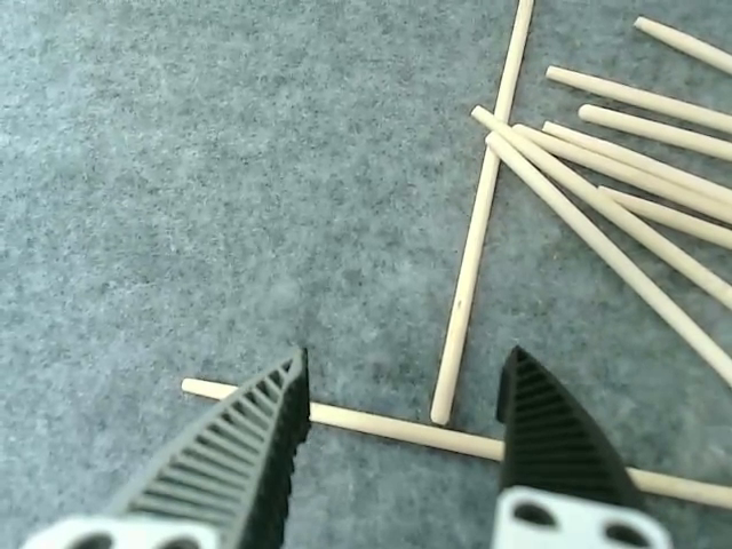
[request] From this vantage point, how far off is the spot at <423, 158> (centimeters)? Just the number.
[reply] 19.4
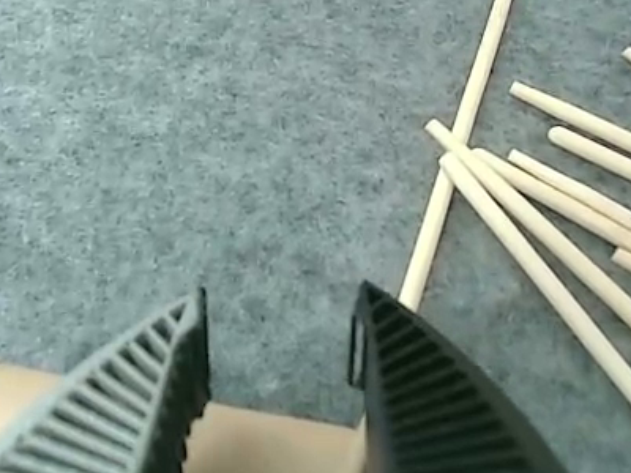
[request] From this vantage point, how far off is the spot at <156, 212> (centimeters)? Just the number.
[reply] 20.6
